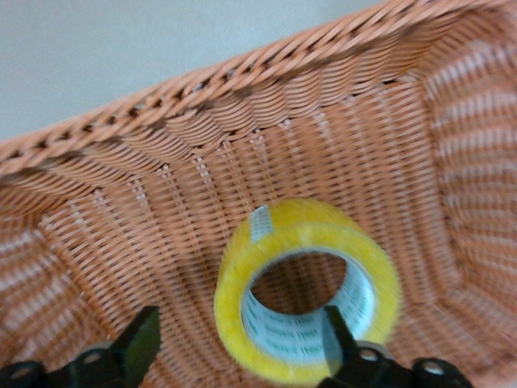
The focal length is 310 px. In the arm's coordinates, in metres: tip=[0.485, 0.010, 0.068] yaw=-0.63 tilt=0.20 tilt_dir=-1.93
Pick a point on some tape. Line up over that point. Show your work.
Tape: at (242, 324)
Spot straight below the gripper: (241, 304)
Error right in the picture ≈ 0.000 m
Error up in the picture ≈ -0.015 m
Picture right, in the arm's axes = (cos(yaw), sin(yaw)) = (cos(-0.63), sin(-0.63)) = (0.808, -0.589)
Picture up, in the arm's axes = (-sin(yaw), cos(yaw)) = (0.589, 0.808)
Move = error right * picture right + error up * picture up = 0.000 * (0.808, -0.589) + (-0.015) * (0.589, 0.808) = (-0.009, -0.012) m
New position = tip + move = (0.485, 0.010) + (-0.009, -0.012) = (0.476, -0.002) m
Distance to move = sqrt((-0.009)^2 + (-0.012)^2) = 0.015 m
Already lined up (within 0.02 m)? 0.015 < 0.02, so yes
